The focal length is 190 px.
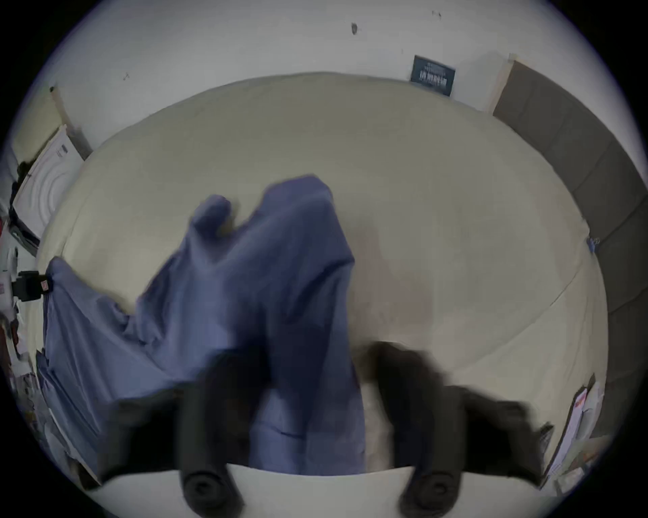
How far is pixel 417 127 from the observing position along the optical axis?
0.740ft

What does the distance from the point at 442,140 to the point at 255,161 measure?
0.849ft

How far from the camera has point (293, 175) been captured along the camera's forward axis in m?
0.165

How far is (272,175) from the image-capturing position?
0.543ft

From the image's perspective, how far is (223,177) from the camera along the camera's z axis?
167 millimetres

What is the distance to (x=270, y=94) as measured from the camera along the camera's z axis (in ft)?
0.970

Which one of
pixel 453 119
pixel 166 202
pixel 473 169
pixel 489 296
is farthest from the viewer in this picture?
pixel 453 119

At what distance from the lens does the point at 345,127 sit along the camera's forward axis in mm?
210

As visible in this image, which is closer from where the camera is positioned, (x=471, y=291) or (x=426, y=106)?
(x=471, y=291)

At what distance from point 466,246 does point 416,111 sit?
308mm

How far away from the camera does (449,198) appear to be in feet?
0.515

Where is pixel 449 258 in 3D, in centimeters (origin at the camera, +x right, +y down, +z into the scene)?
(9.8, -0.1, 13.0)

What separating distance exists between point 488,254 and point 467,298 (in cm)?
5.3

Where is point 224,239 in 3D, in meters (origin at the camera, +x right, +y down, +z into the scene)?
(-0.064, -0.013, 0.113)

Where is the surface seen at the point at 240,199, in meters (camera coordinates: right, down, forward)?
(-0.073, -0.052, 0.152)

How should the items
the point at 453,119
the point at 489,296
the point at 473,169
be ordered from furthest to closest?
the point at 453,119
the point at 473,169
the point at 489,296

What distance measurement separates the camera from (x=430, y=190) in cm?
16.0

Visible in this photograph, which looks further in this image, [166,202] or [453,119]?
[453,119]

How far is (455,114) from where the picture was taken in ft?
0.983

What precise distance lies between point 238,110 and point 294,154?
0.217 metres

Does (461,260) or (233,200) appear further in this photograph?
(233,200)

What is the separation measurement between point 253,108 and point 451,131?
1.146ft

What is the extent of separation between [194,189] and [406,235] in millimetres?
205
